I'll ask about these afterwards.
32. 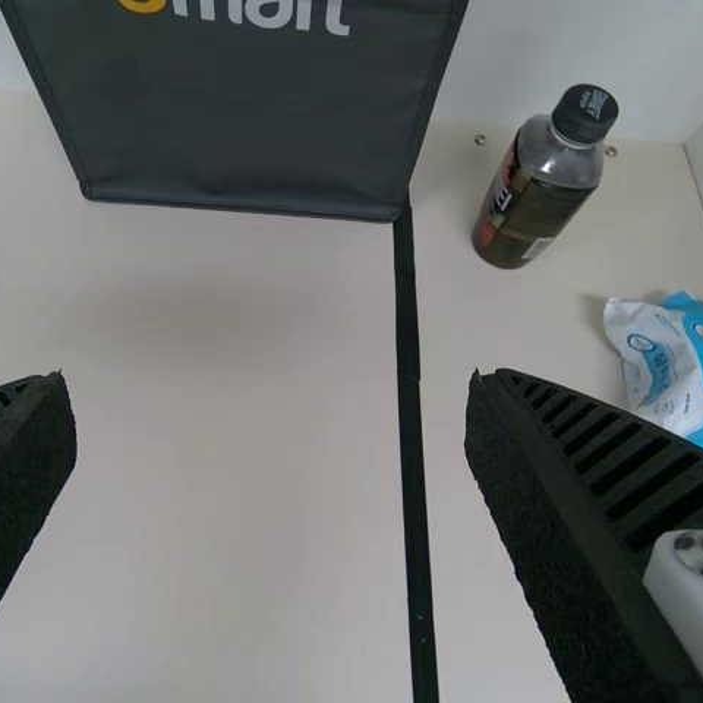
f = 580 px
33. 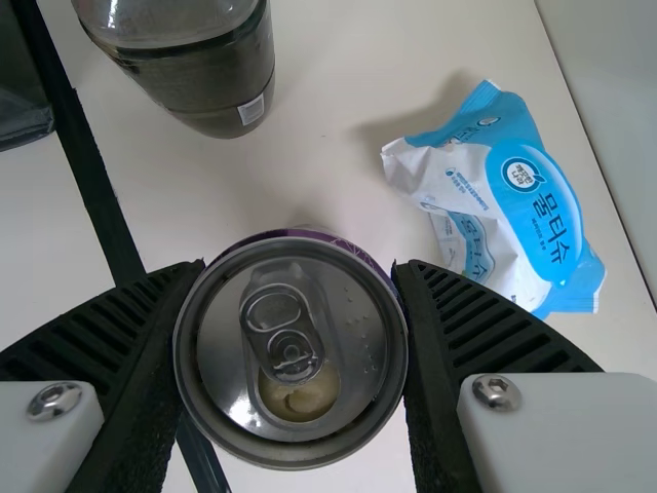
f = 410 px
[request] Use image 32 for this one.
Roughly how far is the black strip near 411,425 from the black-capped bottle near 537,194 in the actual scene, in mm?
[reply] 201 millimeters.
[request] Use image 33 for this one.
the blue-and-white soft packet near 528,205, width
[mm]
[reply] 82 millimeters.
